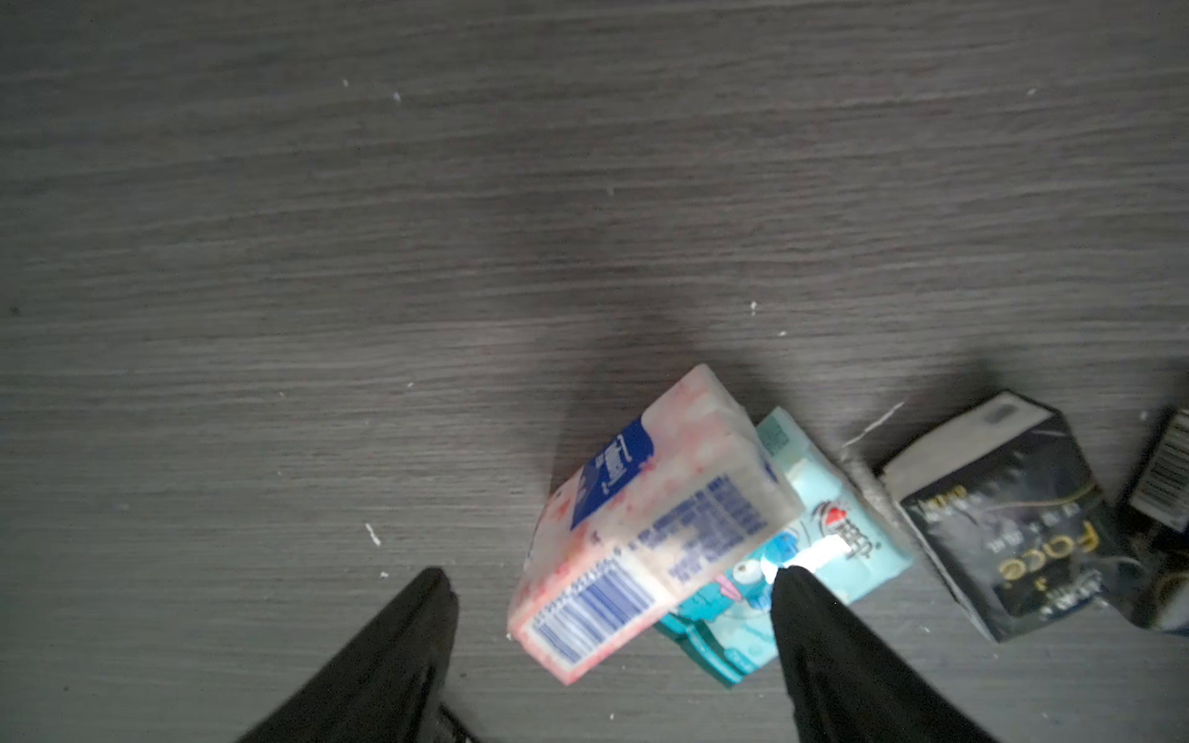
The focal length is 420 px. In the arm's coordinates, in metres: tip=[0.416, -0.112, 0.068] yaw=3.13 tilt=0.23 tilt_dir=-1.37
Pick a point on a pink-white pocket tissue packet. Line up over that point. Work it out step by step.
Pink-white pocket tissue packet: pixel (679, 499)
Spot straight below the gripper: (604, 584)
Error right in the image ≈ 0.017 m
Error up in the image ≈ 0.021 m
Image right, in the arm's axes = (cos(yaw), sin(yaw)) = (cos(3.13), sin(3.13)) = (-1.000, 0.012)
Image up, in the arm's axes = (-sin(yaw), cos(yaw)) = (-0.012, -1.000)
Move = error right × image right + error up × image up = 0.017 × (-1.000, 0.012) + 0.021 × (-0.012, -1.000) = (-0.017, -0.021) m
Goal = tip + move = (0.416, -0.112) + (-0.017, -0.021) = (0.399, -0.133) m
Distance to move = √((-0.017)² + (-0.021)²) = 0.027 m
Already lined up (within 0.02 m)? 0.027 ≥ 0.02, so no
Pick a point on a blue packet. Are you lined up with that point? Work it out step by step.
Blue packet: pixel (720, 625)
Spot straight below the gripper: (604, 584)
Error right in the image ≈ 0.034 m
Error up in the image ≈ -0.033 m
Image right, in the arm's axes = (cos(yaw), sin(yaw)) = (cos(3.13), sin(3.13)) = (-1.000, 0.012)
Image up, in the arm's axes = (-sin(yaw), cos(yaw)) = (-0.012, -1.000)
Move = error right × image right + error up × image up = 0.034 × (-1.000, 0.012) + (-0.033) × (-0.012, -1.000) = (-0.034, 0.033) m
Goal = tip + move = (0.416, -0.112) + (-0.034, 0.033) = (0.382, -0.079) m
Distance to move = √((-0.034)² + 0.033²) = 0.047 m
Lined up (within 0.02 m)? 0.047 ≥ 0.02, so no
